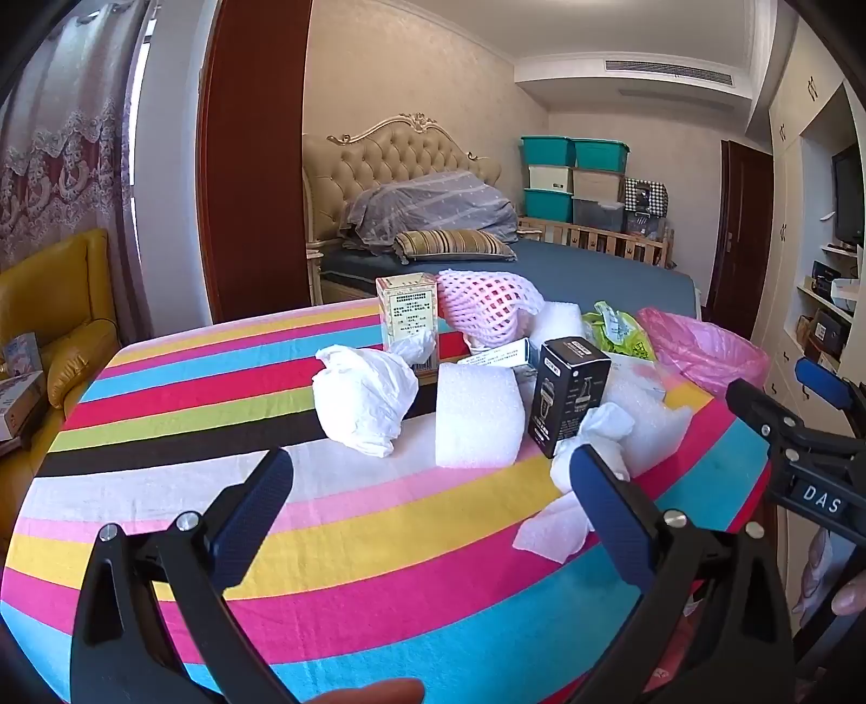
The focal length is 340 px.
Q1. Width across the white foam block at pixel (479, 406), please.
[1] 217 mm [2] 61 mm [3] 32 mm [4] 115 mm
A1. 2

Q2. From the camera's point of view, which is nearer: the small printed box at pixel (518, 355) or the black box at pixel (572, 367)?
[1] the black box [2] the small printed box
A2. 1

Q3. For my depth test, please say which of the beige box at pixel (407, 297) and the white foam block at pixel (479, 406) is the farther object.
[1] the white foam block [2] the beige box
A3. 2

